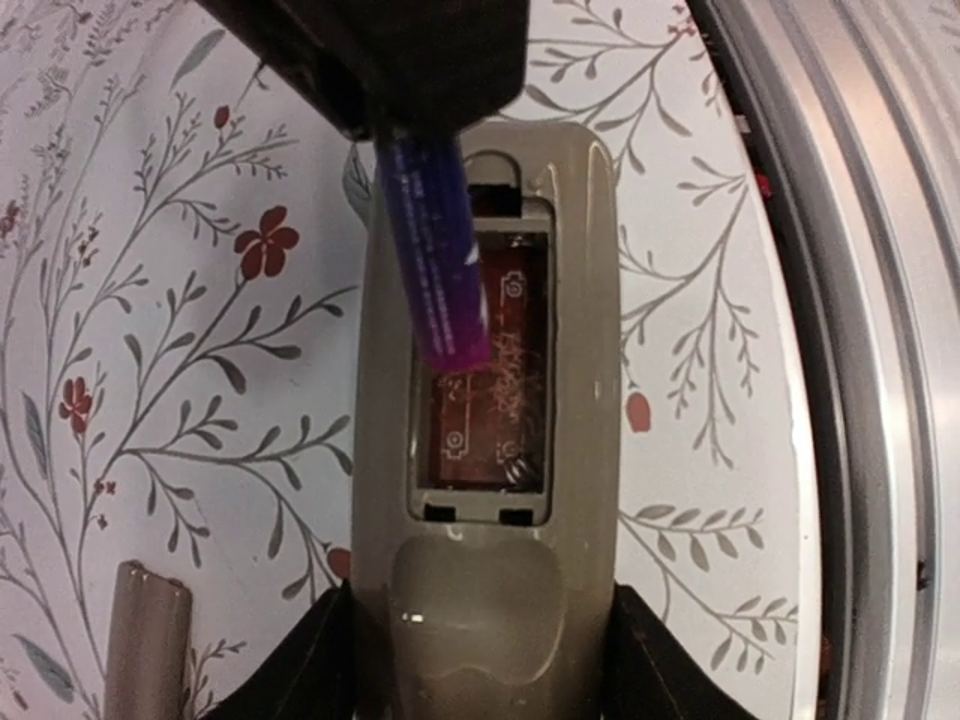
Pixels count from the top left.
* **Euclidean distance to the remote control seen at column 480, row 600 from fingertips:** 0.02m
